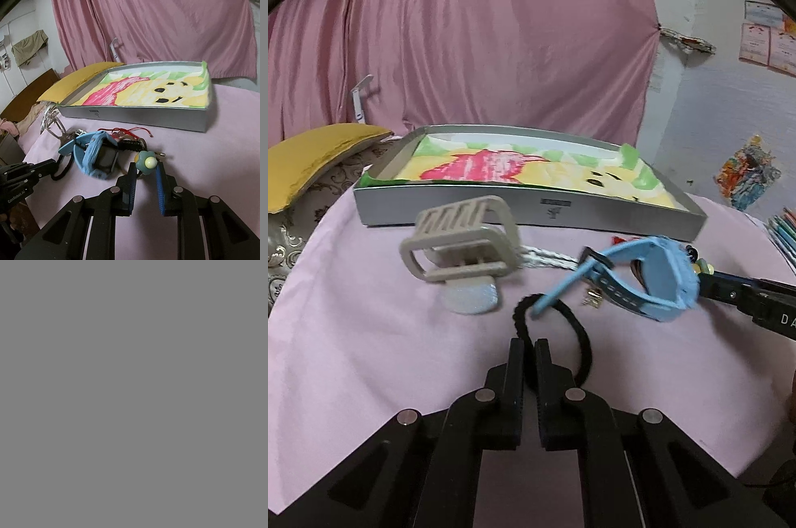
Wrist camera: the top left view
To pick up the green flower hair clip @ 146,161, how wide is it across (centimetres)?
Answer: 1.8 cm.
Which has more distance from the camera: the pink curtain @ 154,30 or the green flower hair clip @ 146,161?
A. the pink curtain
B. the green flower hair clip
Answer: A.
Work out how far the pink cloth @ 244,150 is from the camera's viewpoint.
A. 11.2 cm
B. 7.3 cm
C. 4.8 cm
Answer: A.
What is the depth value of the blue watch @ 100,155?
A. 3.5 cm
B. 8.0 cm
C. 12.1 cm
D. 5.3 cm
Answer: C.
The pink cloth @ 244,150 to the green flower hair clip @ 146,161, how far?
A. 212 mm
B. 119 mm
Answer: B.
